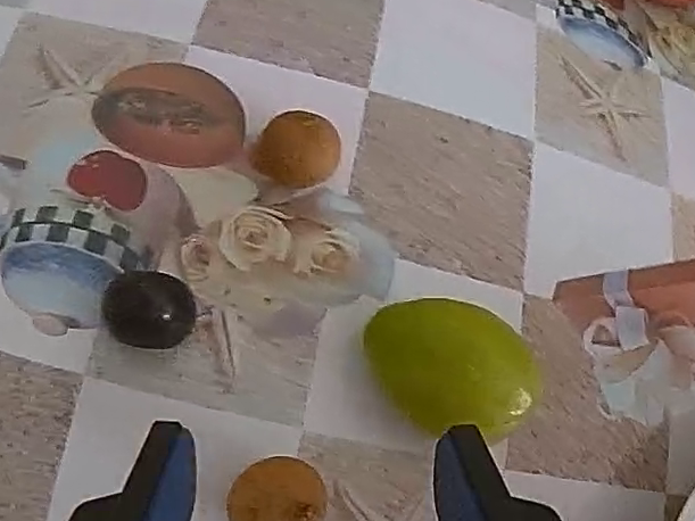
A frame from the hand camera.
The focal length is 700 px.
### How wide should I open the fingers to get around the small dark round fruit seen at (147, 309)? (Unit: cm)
2.7 cm, roughly.

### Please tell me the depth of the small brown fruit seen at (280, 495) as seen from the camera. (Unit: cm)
Estimated at 17.3 cm.

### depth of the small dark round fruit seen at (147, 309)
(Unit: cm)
Depth: 18.7 cm.

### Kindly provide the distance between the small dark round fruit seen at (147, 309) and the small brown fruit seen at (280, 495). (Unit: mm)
It comes to 61 mm.

